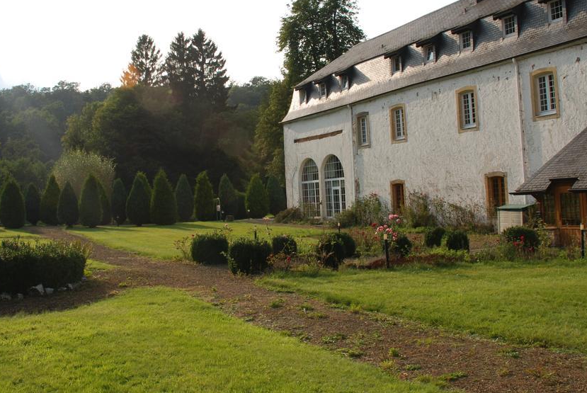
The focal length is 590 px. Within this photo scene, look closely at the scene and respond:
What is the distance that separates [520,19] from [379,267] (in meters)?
12.2

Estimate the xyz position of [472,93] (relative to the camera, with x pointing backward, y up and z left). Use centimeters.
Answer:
(-2176, 376, -653)

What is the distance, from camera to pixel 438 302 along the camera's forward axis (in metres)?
8.66

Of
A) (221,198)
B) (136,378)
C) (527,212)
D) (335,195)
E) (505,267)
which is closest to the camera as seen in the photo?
(136,378)

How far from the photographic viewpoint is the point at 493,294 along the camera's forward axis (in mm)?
9010

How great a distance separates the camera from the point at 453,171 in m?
22.7

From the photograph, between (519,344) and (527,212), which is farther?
(527,212)

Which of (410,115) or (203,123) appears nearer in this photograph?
(410,115)

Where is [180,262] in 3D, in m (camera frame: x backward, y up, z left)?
(-15.37, -1.70, 2.95)

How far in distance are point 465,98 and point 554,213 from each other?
6528 millimetres

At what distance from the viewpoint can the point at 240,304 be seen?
9.38m

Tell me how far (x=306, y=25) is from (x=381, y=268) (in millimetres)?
31567

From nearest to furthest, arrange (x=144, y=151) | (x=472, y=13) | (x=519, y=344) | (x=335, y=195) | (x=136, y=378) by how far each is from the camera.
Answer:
(x=136, y=378) < (x=519, y=344) < (x=472, y=13) < (x=335, y=195) < (x=144, y=151)

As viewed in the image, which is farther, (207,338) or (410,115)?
(410,115)

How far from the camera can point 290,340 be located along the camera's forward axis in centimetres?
693

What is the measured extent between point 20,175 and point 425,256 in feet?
186

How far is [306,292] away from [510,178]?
12.6 meters

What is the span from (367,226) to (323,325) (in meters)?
18.0

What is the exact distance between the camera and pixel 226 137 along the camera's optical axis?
53508 millimetres

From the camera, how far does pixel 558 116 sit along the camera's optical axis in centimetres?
1865

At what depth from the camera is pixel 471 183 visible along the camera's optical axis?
2189cm

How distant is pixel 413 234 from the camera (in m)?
20.5

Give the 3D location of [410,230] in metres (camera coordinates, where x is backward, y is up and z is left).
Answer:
(-22.55, -1.27, -4.39)
